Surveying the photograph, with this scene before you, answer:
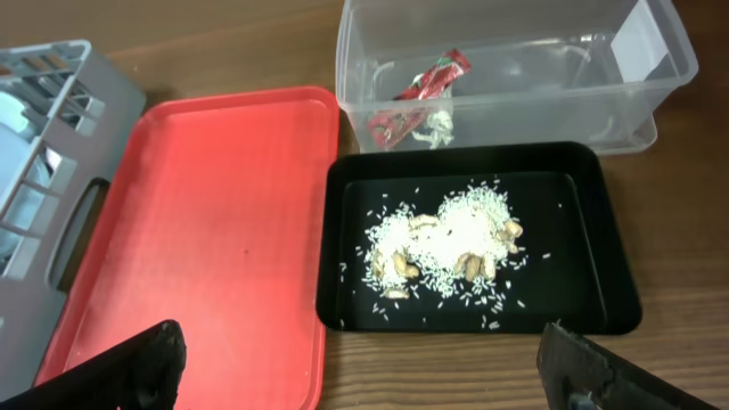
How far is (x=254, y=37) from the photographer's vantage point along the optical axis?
0.588 m

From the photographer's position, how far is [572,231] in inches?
14.35

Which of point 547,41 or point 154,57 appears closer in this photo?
point 547,41

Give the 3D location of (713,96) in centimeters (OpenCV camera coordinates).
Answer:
(39.2, -12.0, 40.8)

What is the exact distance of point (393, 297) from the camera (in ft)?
1.190

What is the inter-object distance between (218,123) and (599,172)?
18.23 inches

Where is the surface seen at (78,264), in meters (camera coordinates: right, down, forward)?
(-0.336, 0.072, 0.435)

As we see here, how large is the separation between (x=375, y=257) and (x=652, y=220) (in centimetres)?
27.5

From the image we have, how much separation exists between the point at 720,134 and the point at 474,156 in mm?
260

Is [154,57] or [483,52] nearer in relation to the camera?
[483,52]

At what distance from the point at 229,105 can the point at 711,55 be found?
605mm

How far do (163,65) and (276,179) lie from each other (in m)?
0.325

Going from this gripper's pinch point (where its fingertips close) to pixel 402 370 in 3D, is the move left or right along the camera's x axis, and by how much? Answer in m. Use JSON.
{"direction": "right", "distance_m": 0.038}

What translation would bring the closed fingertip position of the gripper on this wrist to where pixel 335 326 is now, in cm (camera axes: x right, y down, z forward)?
(-2.4, 8.0, 25.2)

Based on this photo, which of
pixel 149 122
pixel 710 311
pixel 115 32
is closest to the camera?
pixel 710 311

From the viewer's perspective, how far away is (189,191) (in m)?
0.466

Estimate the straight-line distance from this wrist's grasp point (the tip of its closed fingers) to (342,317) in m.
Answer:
0.280

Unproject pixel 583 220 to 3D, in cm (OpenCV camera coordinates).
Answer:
(22.3, 1.6, 36.7)

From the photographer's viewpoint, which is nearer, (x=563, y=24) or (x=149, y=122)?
(x=563, y=24)

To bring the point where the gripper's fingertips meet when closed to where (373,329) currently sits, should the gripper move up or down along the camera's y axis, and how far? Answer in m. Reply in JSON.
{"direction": "down", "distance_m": 0.084}

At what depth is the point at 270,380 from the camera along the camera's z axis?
34.8cm

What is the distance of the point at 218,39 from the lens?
60.2 cm

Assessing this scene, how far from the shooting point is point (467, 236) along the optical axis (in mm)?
371

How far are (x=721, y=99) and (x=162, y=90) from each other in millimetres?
726

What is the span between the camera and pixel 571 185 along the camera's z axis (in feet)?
1.270

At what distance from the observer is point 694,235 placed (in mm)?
347

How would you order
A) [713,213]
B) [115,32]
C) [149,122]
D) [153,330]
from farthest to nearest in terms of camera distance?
[115,32]
[149,122]
[713,213]
[153,330]
